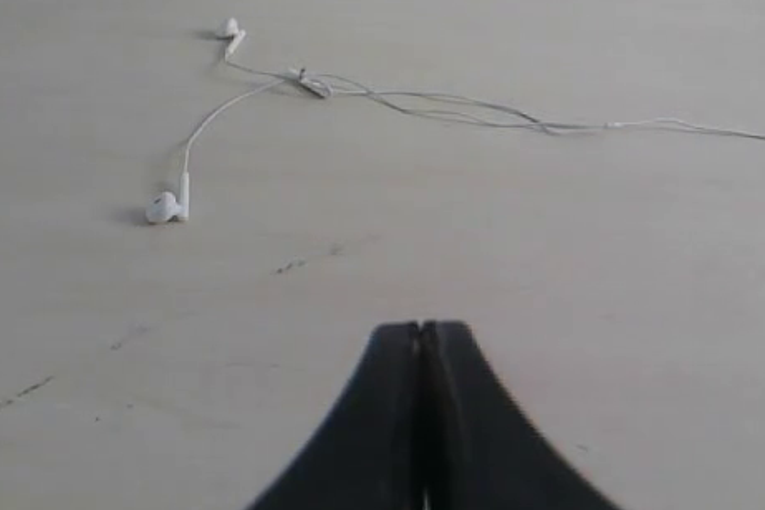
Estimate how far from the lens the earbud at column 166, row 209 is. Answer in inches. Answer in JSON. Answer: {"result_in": 15.9}
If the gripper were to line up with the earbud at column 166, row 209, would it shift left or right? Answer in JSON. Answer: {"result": "left"}
